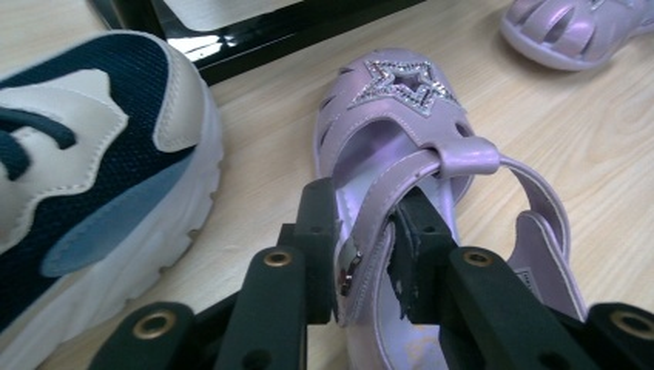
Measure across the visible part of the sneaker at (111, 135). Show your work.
True span ~ 11.2 cm
Opposite edges: (111, 33), (111, 315)
Span in the image = 315 - 33 = 282 px
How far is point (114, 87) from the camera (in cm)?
12.5
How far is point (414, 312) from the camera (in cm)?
8.0
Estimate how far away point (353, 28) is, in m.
0.23
